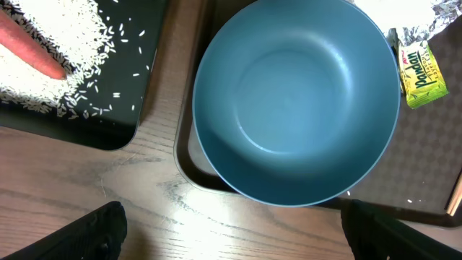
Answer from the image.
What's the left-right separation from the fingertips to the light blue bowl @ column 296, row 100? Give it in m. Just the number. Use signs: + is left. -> -0.074
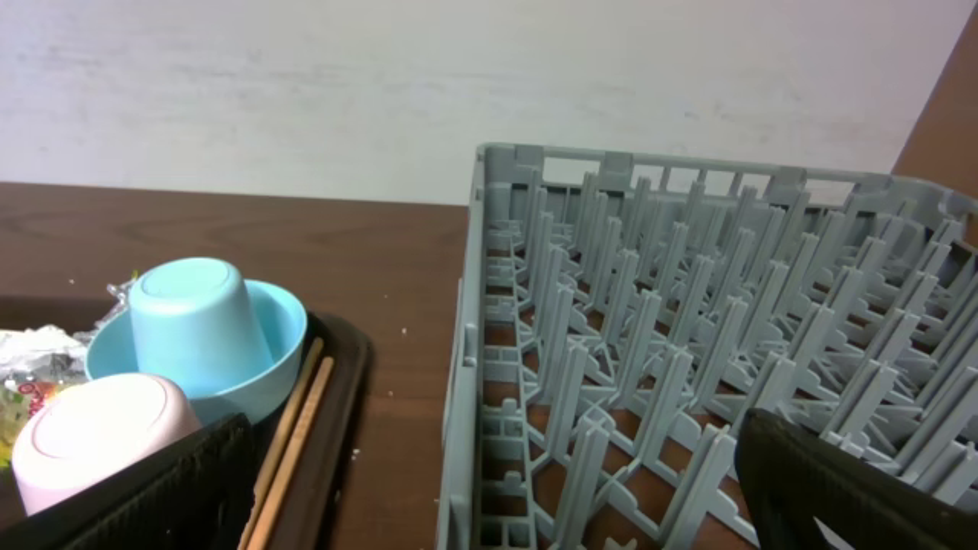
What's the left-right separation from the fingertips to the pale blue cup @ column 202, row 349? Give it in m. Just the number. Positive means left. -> 0.151
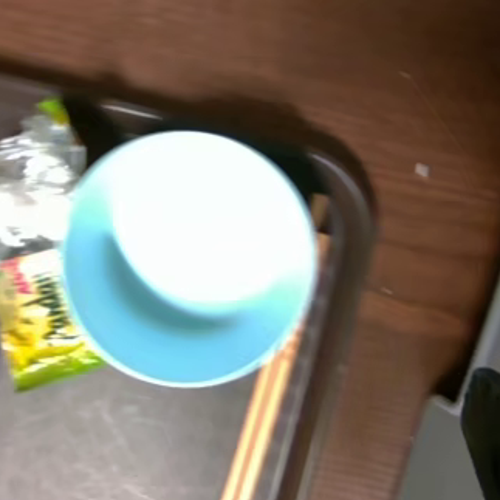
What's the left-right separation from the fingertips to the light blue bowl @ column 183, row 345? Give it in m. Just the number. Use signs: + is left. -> 0.013
